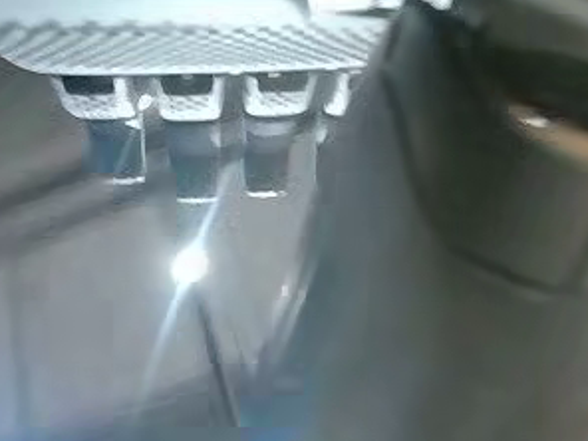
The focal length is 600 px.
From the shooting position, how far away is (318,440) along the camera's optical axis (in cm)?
8.1

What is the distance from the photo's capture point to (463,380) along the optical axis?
0.215 ft

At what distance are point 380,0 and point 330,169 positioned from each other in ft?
0.058

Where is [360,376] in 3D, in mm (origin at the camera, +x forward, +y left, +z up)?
(71, -8, -19)

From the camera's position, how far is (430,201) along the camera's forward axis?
0.178 ft

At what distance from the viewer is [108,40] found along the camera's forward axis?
0.230ft

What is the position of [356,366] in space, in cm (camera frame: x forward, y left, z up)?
(7.1, -0.7, -1.7)

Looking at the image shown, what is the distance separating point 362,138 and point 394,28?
1.0 centimetres

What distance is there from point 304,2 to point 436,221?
2.3 centimetres

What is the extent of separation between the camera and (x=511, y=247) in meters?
0.052

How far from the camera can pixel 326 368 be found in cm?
7.4

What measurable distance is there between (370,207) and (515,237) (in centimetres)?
1.4

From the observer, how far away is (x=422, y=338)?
63 millimetres

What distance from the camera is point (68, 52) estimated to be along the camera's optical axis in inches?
2.90

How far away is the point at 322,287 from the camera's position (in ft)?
0.228

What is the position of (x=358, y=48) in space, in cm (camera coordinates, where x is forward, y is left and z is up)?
(6.6, -0.7, 1.8)

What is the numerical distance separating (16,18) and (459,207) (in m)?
0.043
